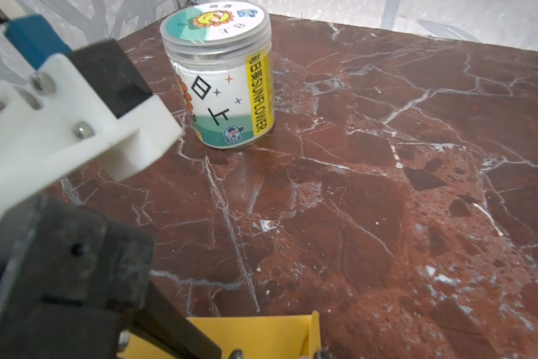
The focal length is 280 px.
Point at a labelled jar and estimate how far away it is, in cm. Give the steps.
Location: (222, 77)
Opposite edges: (178, 81), (270, 68)
Apparent span = sqrt((270 - 178)^2 + (81 - 68)^2) = 93 px
True span: about 7.3 cm
Distance = focal length * true span / apparent span = 280 * 7.3 / 93 = 22.0 cm
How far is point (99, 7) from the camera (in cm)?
43.5
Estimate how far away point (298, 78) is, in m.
0.323
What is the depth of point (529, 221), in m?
0.187
